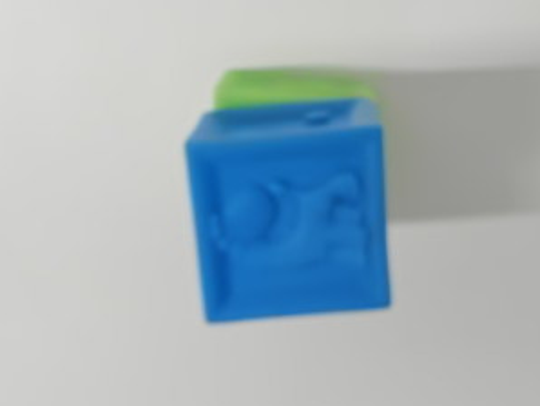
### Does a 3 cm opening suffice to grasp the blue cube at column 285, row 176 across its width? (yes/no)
No

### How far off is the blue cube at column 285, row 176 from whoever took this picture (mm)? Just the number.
252

